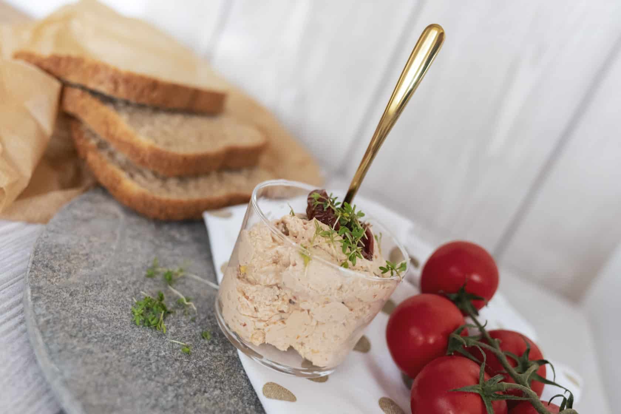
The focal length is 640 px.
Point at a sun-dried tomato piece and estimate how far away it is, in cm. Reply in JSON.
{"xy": [320, 209], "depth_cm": 26.9}
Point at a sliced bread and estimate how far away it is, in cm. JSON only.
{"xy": [126, 84], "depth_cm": 37.6}
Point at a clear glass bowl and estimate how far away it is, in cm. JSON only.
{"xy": [297, 288], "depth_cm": 24.4}
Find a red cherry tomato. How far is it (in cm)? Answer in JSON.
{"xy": [421, 331], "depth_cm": 28.3}
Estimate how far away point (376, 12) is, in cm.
50.2
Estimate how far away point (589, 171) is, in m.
0.471
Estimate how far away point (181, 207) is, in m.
0.355
